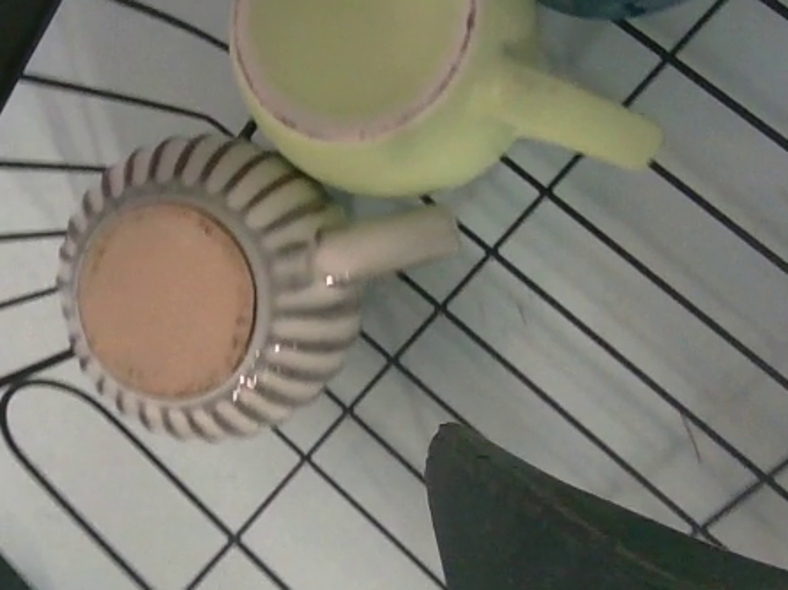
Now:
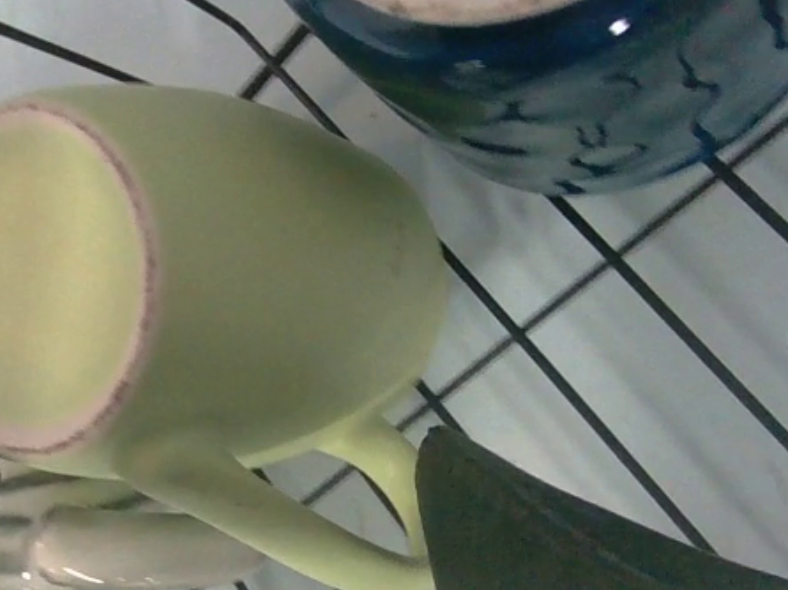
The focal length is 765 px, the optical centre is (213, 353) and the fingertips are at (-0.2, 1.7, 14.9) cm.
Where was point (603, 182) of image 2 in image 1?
[659, 0]
